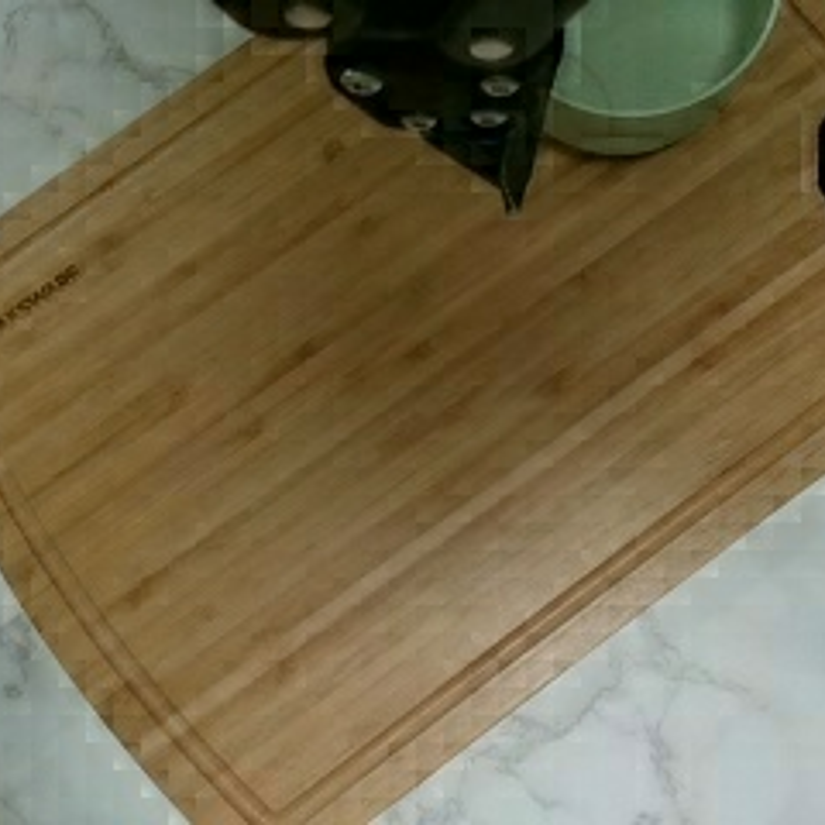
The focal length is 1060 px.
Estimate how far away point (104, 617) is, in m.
0.43
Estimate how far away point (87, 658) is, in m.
0.43
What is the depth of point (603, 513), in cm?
43.0
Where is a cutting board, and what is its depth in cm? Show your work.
Pixel: (417, 465)
Edges: (237, 52), (652, 595)
Span in the image = sqrt((652 - 237)^2 + (595 - 52)^2) = 683 px
True span ≈ 29.3 cm
Depth = focal length * true span / span in the image = 1060 * 29.3 / 683 = 45.5 cm
